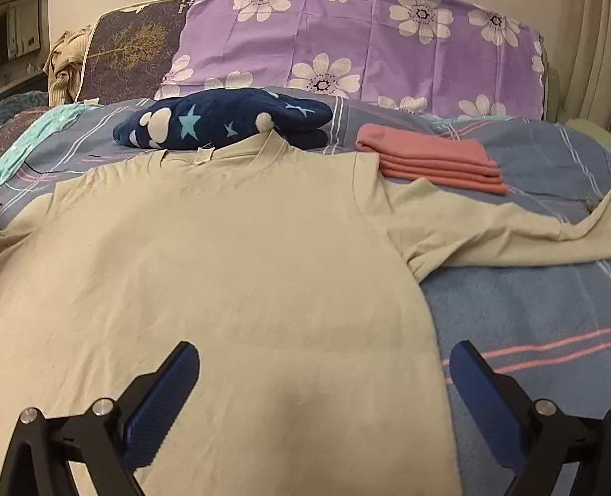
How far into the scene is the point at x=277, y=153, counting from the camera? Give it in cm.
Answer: 38.5 cm
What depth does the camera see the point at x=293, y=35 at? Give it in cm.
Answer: 89.3 cm
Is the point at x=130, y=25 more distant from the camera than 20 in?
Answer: yes
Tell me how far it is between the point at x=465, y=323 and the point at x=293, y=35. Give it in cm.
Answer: 107.9 cm
